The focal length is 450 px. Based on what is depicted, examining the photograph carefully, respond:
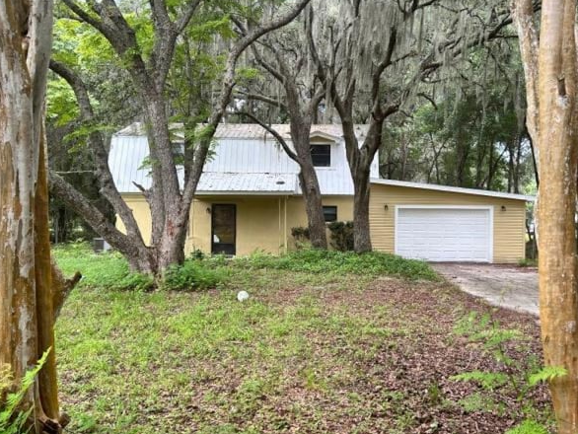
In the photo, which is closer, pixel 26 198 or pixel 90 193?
pixel 26 198

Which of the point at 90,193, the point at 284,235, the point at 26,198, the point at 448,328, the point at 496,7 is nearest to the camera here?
the point at 26,198

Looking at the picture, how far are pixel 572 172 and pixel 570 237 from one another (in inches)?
11.8

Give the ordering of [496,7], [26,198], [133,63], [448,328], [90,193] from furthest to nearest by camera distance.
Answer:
[90,193] → [496,7] → [133,63] → [448,328] → [26,198]

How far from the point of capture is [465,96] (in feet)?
47.1

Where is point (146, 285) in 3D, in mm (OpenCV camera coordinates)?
(-2318, 1115, 7325)

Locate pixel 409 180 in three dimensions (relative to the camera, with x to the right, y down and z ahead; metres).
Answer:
(6.36, -1.95, 23.41)

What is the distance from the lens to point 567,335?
2014 mm

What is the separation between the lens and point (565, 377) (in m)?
2.03

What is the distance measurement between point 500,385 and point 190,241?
1223cm

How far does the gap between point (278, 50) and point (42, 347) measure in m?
10.5

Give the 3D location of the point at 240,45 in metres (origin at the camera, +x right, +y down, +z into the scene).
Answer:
(-0.83, -2.93, 7.63)

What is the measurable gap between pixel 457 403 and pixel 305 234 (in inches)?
450

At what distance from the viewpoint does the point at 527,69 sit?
2.32 metres

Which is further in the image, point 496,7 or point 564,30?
point 496,7

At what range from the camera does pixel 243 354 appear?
166 inches

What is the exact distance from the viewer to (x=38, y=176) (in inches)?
83.2

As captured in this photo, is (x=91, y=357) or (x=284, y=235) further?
(x=284, y=235)

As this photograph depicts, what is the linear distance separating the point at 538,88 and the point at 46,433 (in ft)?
9.24

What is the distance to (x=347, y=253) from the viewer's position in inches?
457

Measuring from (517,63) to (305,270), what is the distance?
7.30 metres

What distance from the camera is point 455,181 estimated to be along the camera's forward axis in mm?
22260

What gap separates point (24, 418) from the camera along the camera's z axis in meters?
1.89
